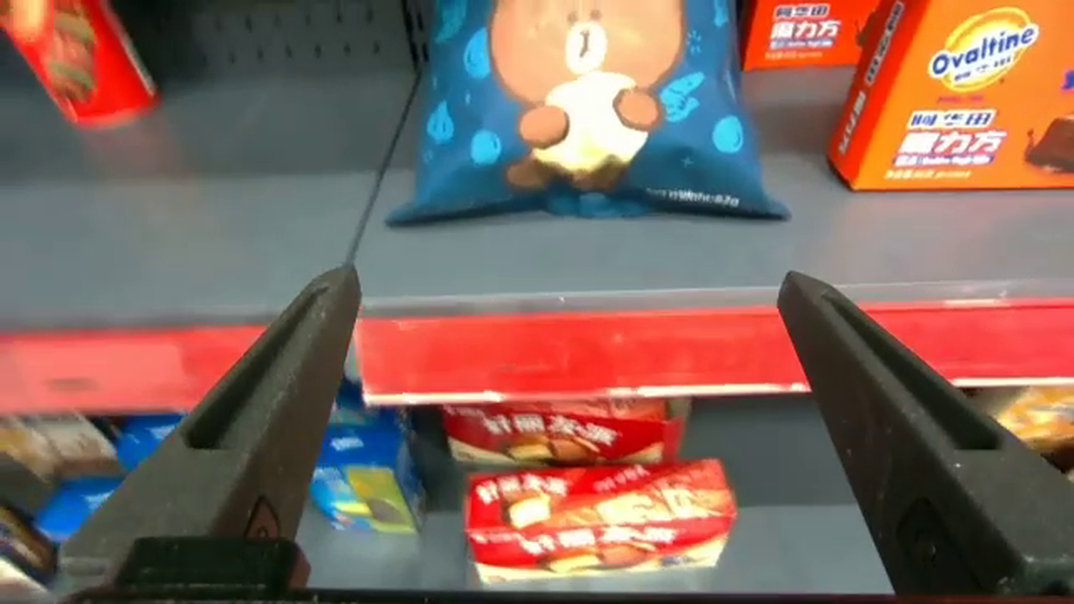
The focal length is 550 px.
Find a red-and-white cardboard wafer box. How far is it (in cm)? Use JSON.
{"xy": [609, 519], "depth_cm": 44.9}
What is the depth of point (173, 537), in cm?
6.1
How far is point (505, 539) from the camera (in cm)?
44.6
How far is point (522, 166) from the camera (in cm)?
25.0
